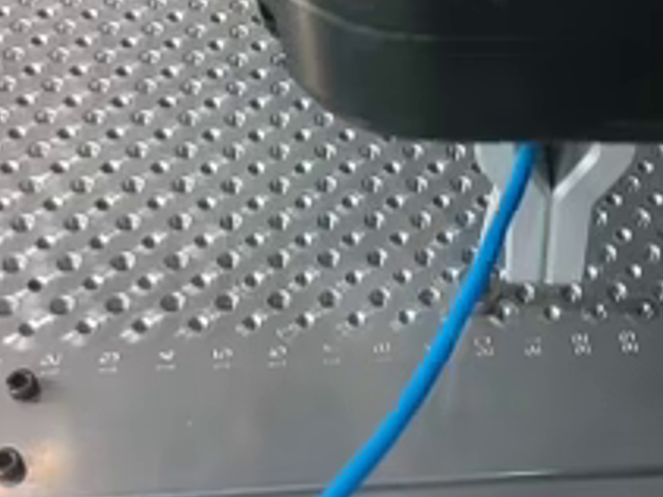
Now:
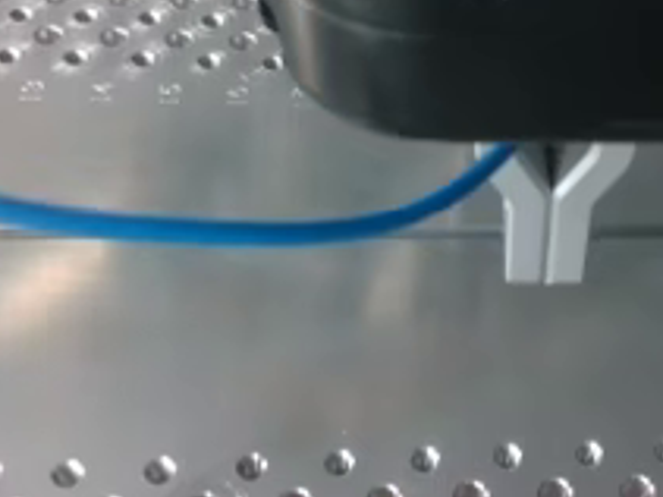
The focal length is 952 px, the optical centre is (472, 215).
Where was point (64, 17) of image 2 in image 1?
[129, 284]
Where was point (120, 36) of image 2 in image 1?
[178, 301]
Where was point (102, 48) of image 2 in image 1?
[163, 315]
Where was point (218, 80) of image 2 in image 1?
[261, 340]
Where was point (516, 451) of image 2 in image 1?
out of view
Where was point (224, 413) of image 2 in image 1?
out of view
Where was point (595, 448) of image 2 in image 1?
out of view
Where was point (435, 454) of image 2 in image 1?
out of view
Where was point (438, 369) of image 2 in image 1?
out of view
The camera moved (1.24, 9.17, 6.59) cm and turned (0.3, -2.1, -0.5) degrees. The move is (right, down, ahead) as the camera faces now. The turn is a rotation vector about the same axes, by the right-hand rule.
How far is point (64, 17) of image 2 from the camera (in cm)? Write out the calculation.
Same point in image 1: (129, 284)
Lens distortion: small
Without the rotation = (129, 284) rotated by (-0.3, 2.1, 0.5) degrees = (167, 285)
Parallax in y = 285 - 17 = 268 px
Pixels from centre = 285 - 215 = 70 px
Depth = (focal length * move down - pixels from centre * move ahead) / parallax = (952 * 9.17 - 70 * 6.59) / 268 = (8729.84 - 461.3) / 268 = 8268.54 / 268 = 30.9 cm
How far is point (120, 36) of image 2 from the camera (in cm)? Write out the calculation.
Same point in image 1: (178, 301)
Lens distortion: small
Without the rotation = (178, 301) rotated by (-0.3, 2.1, 0.5) degrees = (215, 303)
Parallax in y = 303 - 36 = 267 px
Pixels from centre = 303 - 215 = 88 px
Depth = (focal length * move down - pixels from centre * move ahead) / parallax = (952 * 9.17 - 88 * 6.59) / 267 = (8729.84 - 579.92) / 267 = 8149.92 / 267 = 30.5 cm
